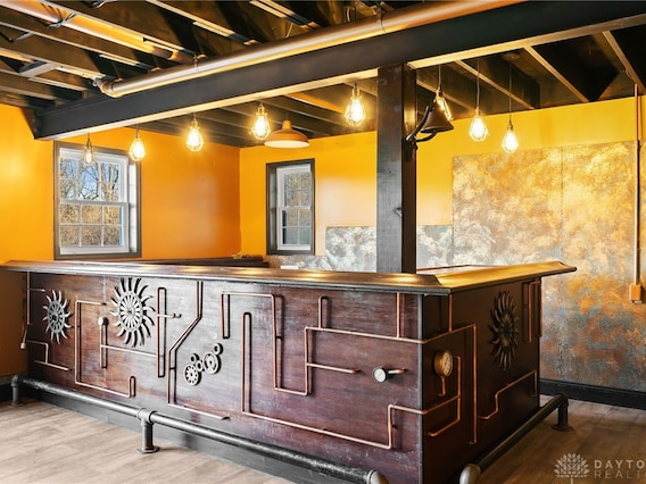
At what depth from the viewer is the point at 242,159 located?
7494mm

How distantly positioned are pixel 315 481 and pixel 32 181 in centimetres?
380

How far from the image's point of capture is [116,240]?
606cm

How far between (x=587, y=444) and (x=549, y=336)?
1.47m

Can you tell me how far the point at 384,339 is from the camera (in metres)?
2.84

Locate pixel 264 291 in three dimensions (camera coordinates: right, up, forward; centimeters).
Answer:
(-34, -29, 331)

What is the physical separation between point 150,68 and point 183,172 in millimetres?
2610

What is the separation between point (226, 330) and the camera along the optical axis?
3.48 meters

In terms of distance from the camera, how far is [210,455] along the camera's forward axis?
358 cm

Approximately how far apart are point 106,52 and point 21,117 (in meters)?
1.93

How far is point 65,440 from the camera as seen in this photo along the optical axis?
3.86 m

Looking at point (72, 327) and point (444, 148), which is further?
point (444, 148)

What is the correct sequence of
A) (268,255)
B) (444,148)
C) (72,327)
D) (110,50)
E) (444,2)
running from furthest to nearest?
(268,255) → (444,148) → (72,327) → (110,50) → (444,2)

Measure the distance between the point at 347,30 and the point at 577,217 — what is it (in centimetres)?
305

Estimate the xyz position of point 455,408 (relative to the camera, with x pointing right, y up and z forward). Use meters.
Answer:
(0.70, -0.88, 3.01)

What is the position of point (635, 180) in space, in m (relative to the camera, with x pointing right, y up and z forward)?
(2.59, 0.52, 4.75)

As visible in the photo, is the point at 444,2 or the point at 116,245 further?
the point at 116,245

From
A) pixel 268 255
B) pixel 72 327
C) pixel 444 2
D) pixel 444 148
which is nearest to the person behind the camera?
pixel 444 2

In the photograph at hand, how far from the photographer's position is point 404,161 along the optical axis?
316cm

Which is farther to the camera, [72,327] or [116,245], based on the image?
[116,245]

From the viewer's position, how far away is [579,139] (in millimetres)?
5062

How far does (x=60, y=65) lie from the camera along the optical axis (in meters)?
3.93

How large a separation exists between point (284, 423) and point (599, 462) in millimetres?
1953
